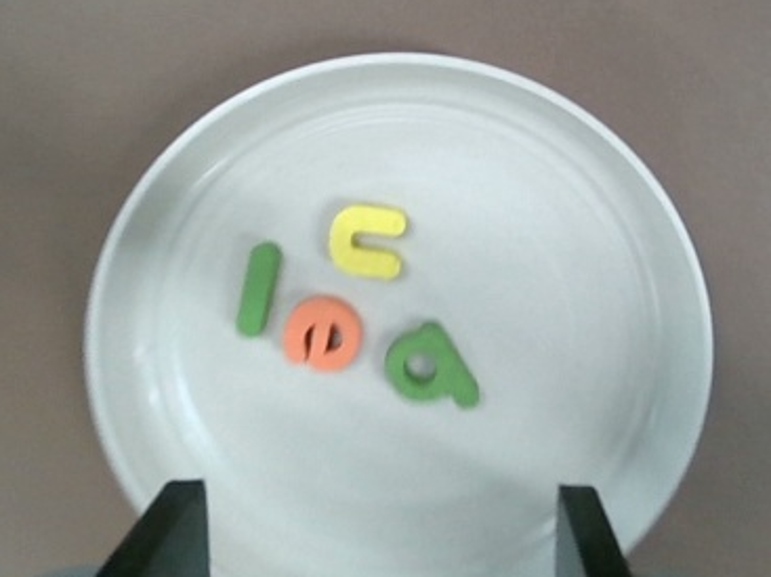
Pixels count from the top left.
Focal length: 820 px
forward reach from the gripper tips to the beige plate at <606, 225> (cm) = 10
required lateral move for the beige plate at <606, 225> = right
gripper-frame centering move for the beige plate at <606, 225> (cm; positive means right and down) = 7, -5
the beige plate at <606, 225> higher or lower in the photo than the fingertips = higher
